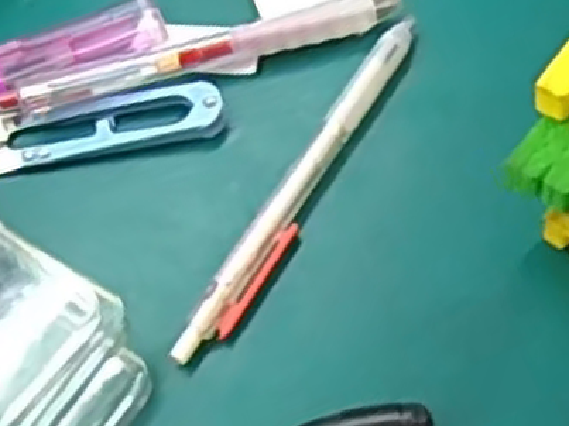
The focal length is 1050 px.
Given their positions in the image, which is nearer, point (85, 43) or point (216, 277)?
point (216, 277)

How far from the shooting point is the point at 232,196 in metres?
0.345

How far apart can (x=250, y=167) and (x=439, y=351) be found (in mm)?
89

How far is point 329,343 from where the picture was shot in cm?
32.1

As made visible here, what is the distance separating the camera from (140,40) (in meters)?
0.377

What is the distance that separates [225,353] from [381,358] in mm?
48

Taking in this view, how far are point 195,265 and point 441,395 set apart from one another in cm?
8.6

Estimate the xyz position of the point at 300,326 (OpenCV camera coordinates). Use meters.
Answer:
(0.005, 0.035, 0.325)

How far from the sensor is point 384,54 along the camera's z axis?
0.357 metres

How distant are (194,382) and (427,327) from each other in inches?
2.87

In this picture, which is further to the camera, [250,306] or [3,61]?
[3,61]

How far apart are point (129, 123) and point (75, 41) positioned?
40 mm

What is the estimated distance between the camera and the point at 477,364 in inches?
12.28

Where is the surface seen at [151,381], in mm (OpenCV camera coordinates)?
(-40, 51, 320)

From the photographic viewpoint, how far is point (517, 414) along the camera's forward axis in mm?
304

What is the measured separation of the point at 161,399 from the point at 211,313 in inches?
1.17

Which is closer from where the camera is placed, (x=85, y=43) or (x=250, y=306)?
(x=250, y=306)

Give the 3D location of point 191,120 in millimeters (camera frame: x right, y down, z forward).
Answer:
(-31, -31, 356)

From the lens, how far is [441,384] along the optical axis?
312 mm

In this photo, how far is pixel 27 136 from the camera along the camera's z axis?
0.365m

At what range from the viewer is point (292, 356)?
0.321m
